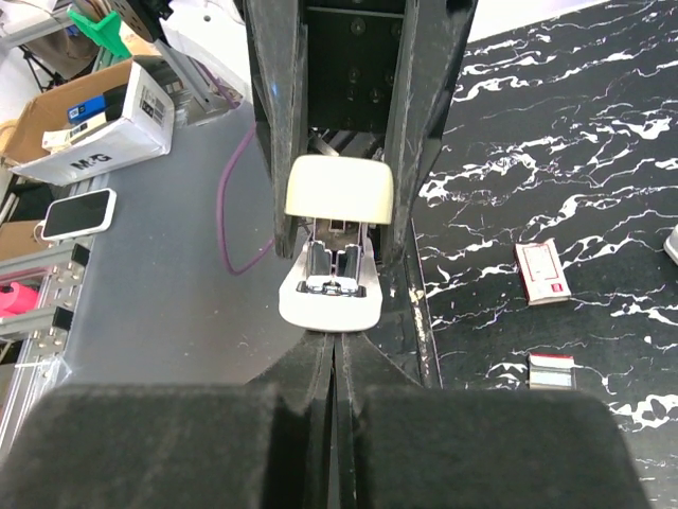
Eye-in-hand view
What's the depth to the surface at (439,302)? About 461mm from the camera.
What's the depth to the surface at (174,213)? About 653mm from the camera.
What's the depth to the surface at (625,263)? About 421mm from the camera.
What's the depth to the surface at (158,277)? About 604mm from the camera.
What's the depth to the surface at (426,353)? About 443mm from the camera.
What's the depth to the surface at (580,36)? About 569mm from the camera.
